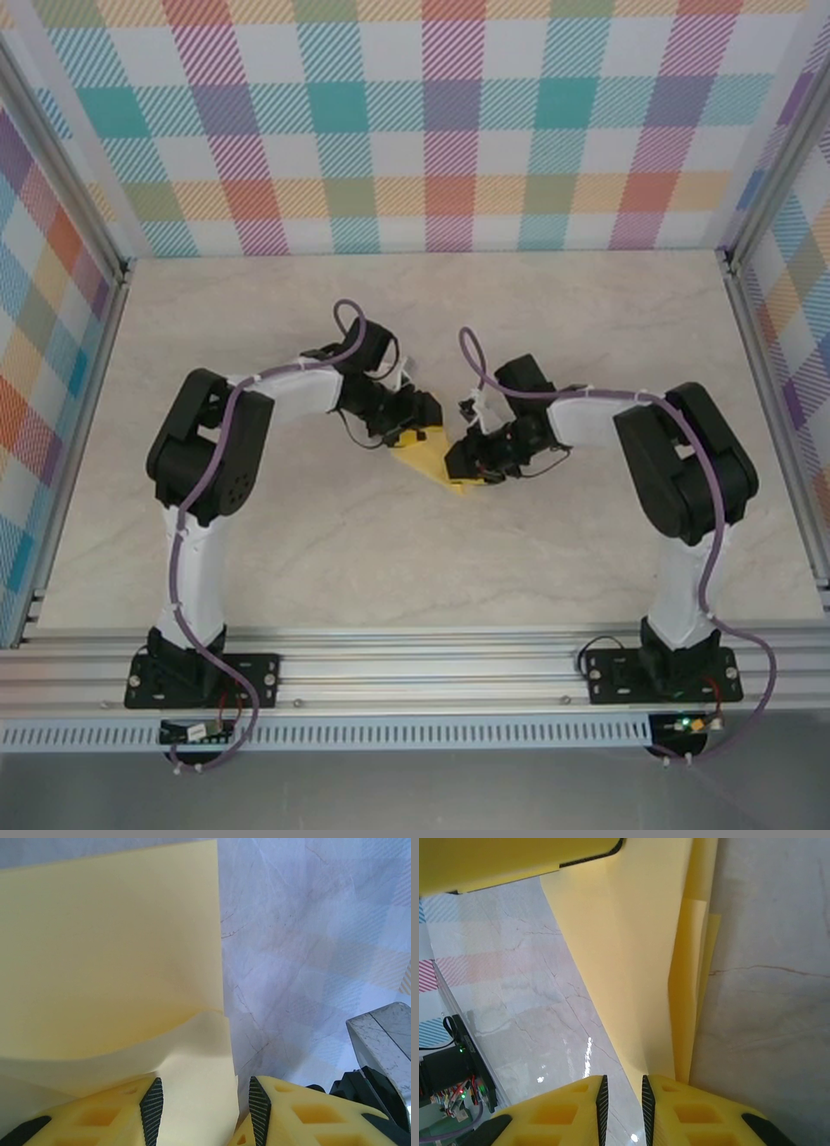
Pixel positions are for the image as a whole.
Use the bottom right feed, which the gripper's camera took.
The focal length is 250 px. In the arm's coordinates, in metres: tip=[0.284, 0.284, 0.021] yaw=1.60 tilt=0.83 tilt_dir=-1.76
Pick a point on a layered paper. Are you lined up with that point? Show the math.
Layered paper: at (631, 965)
Going straight down, the gripper lands at: (643, 1076)
Gap right in the picture ≈ -0.005 m
Gap up in the picture ≈ 0.043 m
Picture right, in the arm's axes = (cos(yaw), sin(yaw)) = (cos(1.60), sin(1.60)) = (-0.029, 1.000)
Picture up, in the arm's axes = (-sin(yaw), cos(yaw)) = (-1.000, -0.029)
Move = gap right · picture right + gap up · picture up = -0.005 · (-0.029, 1.000) + 0.043 · (-1.000, -0.029) = (-0.043, -0.006) m
New position = tip + move = (0.284, 0.284) + (-0.043, -0.006) = (0.241, 0.278) m
Distance to move = √((-0.043)² + (-0.006)²) = 0.043 m
Lined up (within 0.02 m)? 0.043 ≥ 0.02, so no
